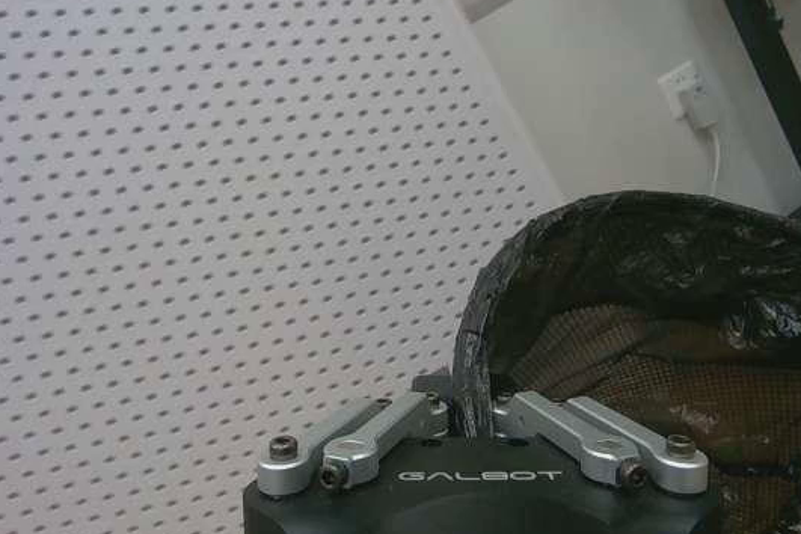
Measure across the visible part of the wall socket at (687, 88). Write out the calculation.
Physical size ≈ 7.1 cm
Edges: (666, 99), (702, 81)
Size in pixels = sqrt((702 - 666)^2 + (99 - 81)^2) = 40 px
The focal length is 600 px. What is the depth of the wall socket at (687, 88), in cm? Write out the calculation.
Distance = focal length * physical size / size in pixels = 600 * 7.1 / 40 = 106.5 cm
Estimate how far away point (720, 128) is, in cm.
112.2
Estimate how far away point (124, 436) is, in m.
0.452
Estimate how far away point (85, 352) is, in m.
0.440
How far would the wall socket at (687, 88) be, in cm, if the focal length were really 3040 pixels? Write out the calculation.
Distance = focal length * physical size / size in pixels = 3040 * 7.1 / 40 = 539.6 cm
